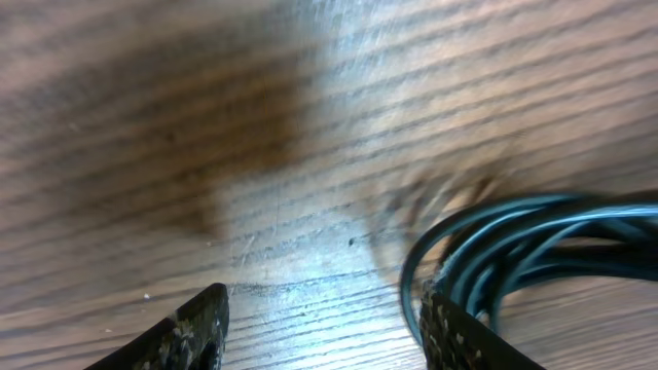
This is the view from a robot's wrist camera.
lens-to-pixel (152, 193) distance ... 102mm.
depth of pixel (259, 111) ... 99mm.
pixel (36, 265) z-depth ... 104mm.
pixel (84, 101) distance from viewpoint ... 91mm.
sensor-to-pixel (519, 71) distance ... 108mm.
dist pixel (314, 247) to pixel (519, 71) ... 90mm.
